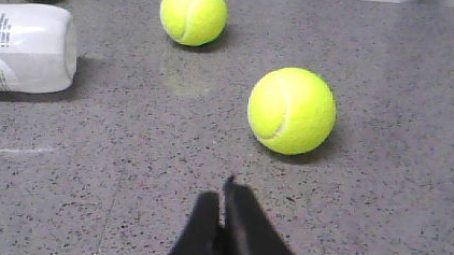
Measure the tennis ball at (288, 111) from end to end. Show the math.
True size ≈ 6.5 cm
Endpoints: (247, 111), (336, 111)
Size in pixels = 336 - 247 = 89 px
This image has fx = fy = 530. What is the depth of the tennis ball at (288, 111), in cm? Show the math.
Distance from the camera = focal length · true size / size in pixels = 530 · 6.5 / 89 = 38.7 cm
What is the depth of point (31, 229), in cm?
33.9
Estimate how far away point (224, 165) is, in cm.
39.9
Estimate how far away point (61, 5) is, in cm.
61.1
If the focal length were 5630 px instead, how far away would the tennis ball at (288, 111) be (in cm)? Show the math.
Distance from the camera = focal length · true size / size in pixels = 5630 · 6.5 / 89 = 411.2 cm
